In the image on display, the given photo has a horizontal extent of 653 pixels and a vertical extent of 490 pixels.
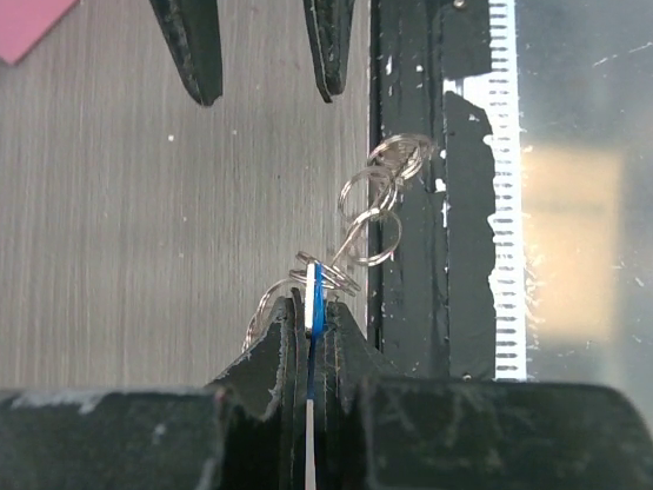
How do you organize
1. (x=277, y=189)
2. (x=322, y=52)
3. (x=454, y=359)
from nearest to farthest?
(x=322, y=52)
(x=454, y=359)
(x=277, y=189)

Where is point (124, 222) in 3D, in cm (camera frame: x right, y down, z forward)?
(-19.2, -2.2, 43.7)

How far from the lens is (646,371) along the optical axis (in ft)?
1.314

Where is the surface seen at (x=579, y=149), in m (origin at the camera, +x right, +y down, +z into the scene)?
(0.232, -0.088, 0.424)

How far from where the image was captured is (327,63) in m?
0.115

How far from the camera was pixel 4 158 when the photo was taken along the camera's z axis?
17.69 inches

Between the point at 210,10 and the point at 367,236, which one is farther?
the point at 367,236

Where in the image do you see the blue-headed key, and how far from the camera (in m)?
(315, 304), 0.116 m

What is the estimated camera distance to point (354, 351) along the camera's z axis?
0.098m

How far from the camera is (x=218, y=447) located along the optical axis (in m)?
0.035

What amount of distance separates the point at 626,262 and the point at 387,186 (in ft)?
0.736

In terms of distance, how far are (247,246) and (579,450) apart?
16.08 inches

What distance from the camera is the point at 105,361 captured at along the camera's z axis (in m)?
0.424

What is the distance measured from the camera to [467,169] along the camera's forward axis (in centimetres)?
42.6

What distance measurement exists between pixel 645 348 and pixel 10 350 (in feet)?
1.907

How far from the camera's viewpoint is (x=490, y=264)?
416mm

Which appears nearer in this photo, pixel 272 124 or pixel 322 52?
pixel 322 52

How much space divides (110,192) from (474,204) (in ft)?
1.127
